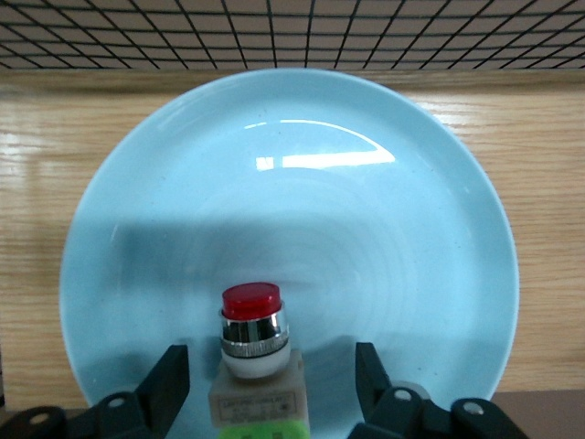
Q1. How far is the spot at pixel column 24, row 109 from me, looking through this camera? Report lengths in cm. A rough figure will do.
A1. 15

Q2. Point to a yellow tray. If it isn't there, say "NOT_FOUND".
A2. NOT_FOUND

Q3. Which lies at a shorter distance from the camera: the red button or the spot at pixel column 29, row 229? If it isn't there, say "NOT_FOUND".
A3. red button

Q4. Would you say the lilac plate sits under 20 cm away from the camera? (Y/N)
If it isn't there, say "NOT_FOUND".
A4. NOT_FOUND

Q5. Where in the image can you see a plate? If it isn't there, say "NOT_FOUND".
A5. column 384, row 238

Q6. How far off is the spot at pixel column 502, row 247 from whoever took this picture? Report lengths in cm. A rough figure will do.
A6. 15

